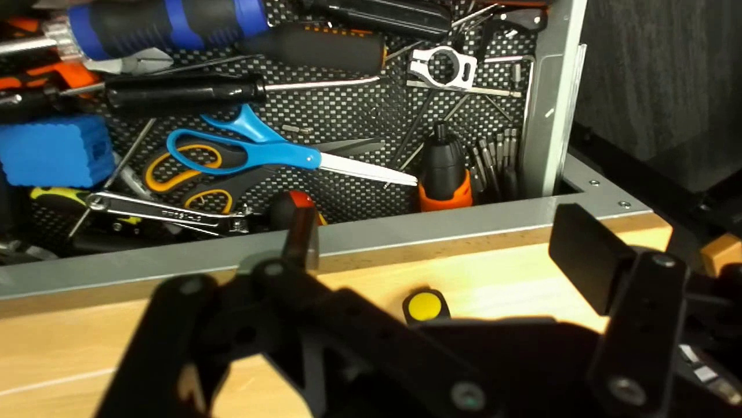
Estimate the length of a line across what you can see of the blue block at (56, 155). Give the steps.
Physical size ≈ 5.5 cm
Edge pixels: (53, 118), (60, 187)
Size in pixels = √((60 - 53)² + (187 - 118)²) = 69 px
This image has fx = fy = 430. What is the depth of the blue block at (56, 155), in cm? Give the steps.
Depth = focal length × physical size / size in pixels = 430 × 5.5 / 69 = 34.3 cm
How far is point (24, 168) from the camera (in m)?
0.336
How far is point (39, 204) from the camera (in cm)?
36.8
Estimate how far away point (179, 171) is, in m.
0.395
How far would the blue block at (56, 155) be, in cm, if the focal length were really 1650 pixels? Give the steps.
Depth = focal length × physical size / size in pixels = 1650 × 5.5 / 69 = 131.5 cm
